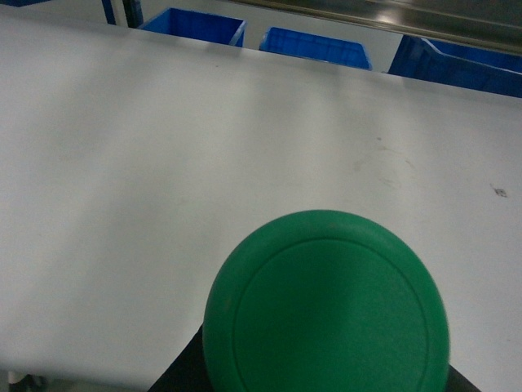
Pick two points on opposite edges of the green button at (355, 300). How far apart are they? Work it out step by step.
Real size: about 5.2 cm
Opposite edges: (207, 300), (442, 300)
Size in the image = 442 - 207 = 235 px
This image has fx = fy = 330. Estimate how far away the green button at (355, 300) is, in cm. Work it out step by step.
Distance from the camera = focal length * real size / size in the image = 330 * 5.2 / 235 = 7.3 cm
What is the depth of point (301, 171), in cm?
37.2
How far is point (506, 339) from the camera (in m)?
0.273
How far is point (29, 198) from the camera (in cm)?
30.4
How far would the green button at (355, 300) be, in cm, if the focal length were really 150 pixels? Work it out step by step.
Distance from the camera = focal length * real size / size in the image = 150 * 5.2 / 235 = 3.3 cm
